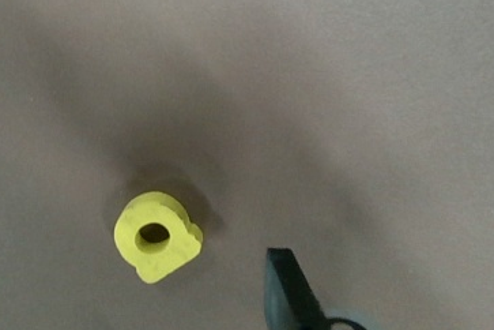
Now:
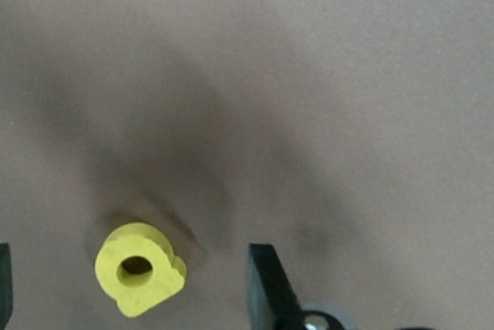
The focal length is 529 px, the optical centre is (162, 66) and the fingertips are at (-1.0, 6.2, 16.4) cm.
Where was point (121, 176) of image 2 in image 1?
[137, 149]
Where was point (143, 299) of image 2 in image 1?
[161, 265]
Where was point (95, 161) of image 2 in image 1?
[112, 133]
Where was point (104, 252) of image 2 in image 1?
[122, 221]
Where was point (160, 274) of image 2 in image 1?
[177, 240]
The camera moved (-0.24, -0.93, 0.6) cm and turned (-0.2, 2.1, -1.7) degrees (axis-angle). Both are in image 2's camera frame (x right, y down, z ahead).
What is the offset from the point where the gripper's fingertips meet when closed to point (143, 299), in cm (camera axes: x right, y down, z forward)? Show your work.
Same point in image 1: (161, 265)
Lens distortion: small
Without the rotation = (161, 265) rotated by (0.2, -2.1, 1.7) degrees = (136, 263)
Shift in y = 263 − 299 = -36 px
Pixels from centre = 263 − 66 = 197 px
Depth = (focal length × move down − pixels from centre × move ahead) / shift = (529 × (-0.93) − 197 × 0.6) / (-36) = (-491.97 − 118.2) / (-36) = -610.17 / (-36) = 16.9 cm
Right of the camera = (x − centre x) × depth / focal length = (143 − 162) × 16.9 / 529 = -0.6 cm
Down from the camera = (y − centre y) × depth / focal length = (299 − 66) × 16.9 / 529 = 7.4 cm
From the fingertips = (right, down, depth) − fingertips = (-0.6, 7.4, 16.9) − (-1.0, 6.2, 16.4) = (0.4, 1.2, 0.5) cm
Between the fingers? maybe
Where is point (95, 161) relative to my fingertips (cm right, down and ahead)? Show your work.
Same point in image 1: (112, 133)
Lens distortion: small
Without the rotation = (112, 133) rotated by (0.2, -2.1, 1.7) degrees = (90, 130)
Shift in y = 130 − 161 = -31 px
Pixels from centre = 130 − 66 = 64 px
Depth = (focal length × move down − pixels from centre × move ahead) / shift = (529 × (-0.93) − 64 × 0.6) / (-31) = (-491.97 − 38.4) / (-31) = -530.37 / (-31) = 17.1 cm
Right of the camera = (x − centre x) × depth / focal length = (95 − 162) × 17.1 / 529 = -2.2 cm
Down from the camera = (y − centre y) × depth / focal length = (161 − 66) × 17.1 / 529 = 3.1 cm
From the fingertips = (right, down, depth) − fingertips = (-2.2, 3.1, 17.1) − (-1.0, 6.2, 16.4) = (-1.2, -3.1, 0.7) cm
Between the fingers? no
